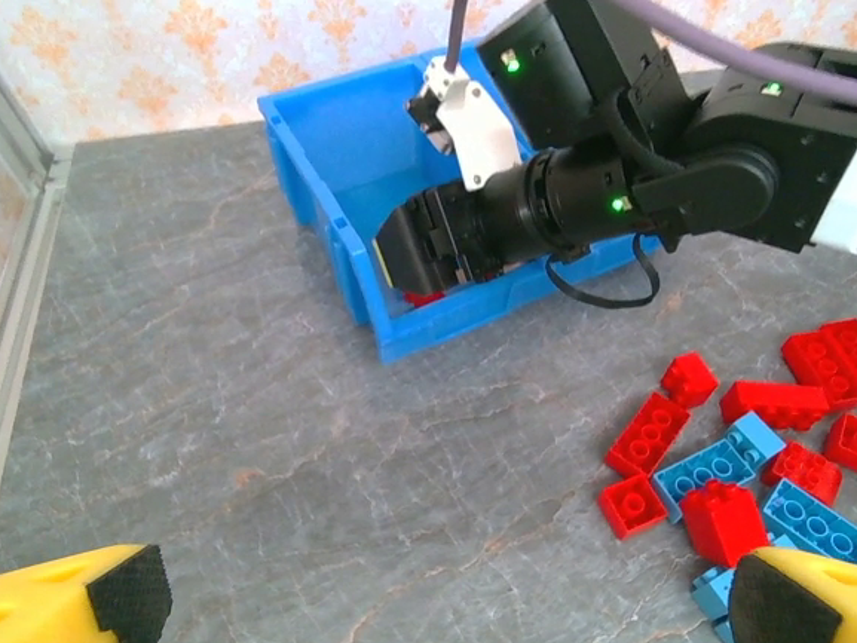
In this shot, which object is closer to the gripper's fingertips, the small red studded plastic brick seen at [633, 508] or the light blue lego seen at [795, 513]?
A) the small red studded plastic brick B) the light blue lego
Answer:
A
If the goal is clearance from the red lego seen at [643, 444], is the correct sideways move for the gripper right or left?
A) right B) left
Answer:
B
